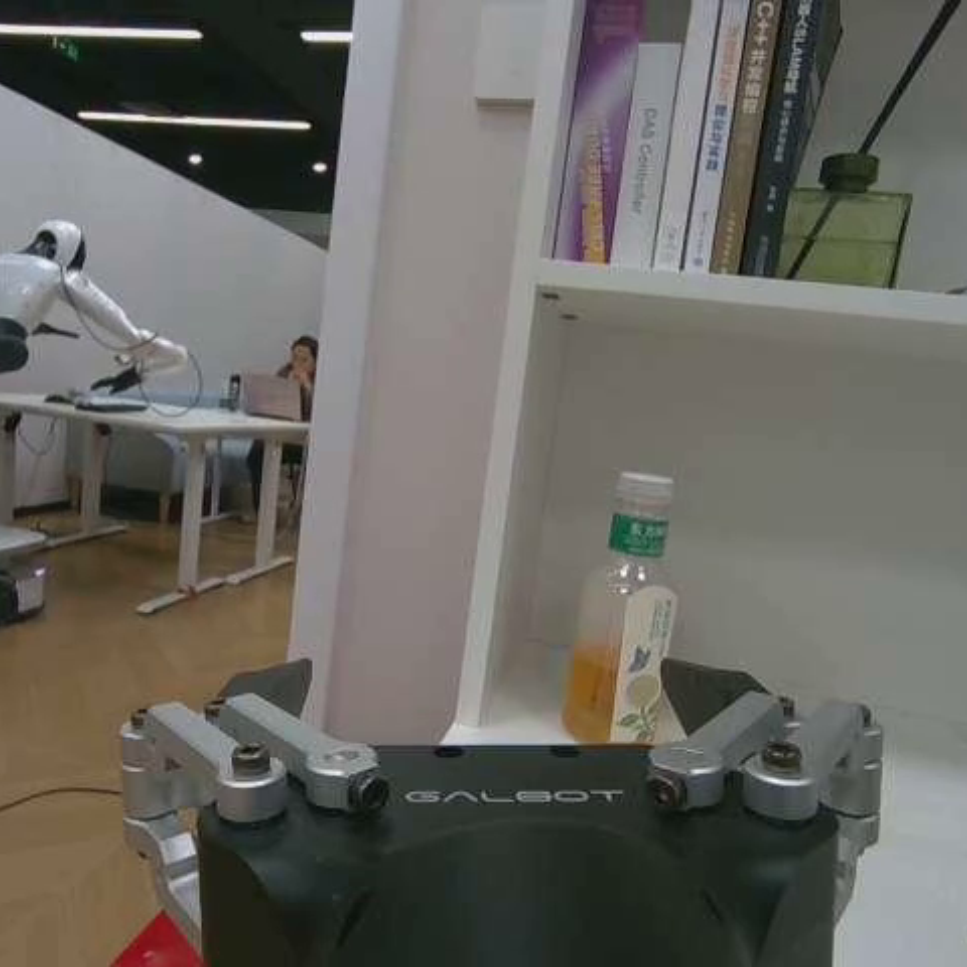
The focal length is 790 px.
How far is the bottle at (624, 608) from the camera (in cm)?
57.1
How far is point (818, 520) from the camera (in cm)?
74.3
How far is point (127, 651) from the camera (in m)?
2.65
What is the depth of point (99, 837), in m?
1.63
